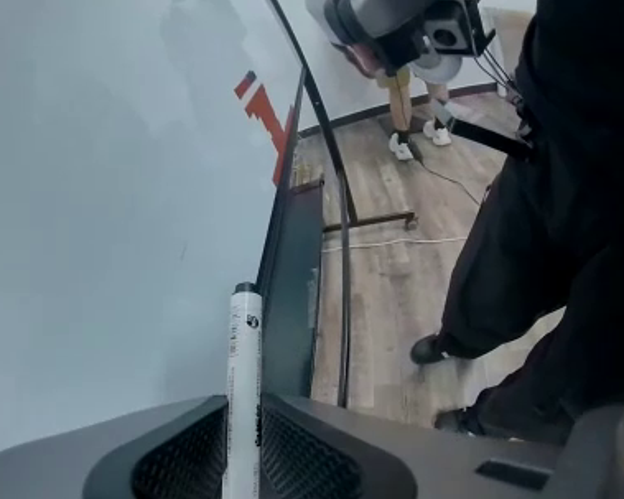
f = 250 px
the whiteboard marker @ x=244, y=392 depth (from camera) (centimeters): 10
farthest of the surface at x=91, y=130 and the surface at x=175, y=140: surface at x=175, y=140
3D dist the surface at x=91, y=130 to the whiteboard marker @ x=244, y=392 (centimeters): 14
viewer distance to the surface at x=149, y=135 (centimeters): 11
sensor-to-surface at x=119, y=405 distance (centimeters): 7
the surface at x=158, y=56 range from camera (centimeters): 12
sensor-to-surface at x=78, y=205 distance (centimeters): 7
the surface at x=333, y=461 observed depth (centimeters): 6
